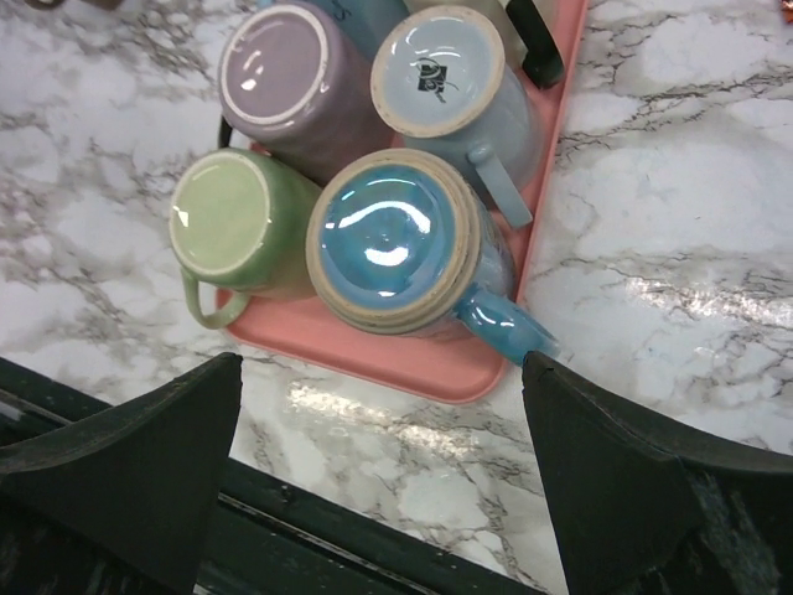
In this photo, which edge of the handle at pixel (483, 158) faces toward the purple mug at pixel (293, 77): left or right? Left.
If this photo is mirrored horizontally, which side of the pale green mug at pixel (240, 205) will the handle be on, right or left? Left.
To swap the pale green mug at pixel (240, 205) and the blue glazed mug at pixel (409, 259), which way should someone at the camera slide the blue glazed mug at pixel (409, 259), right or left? Left.
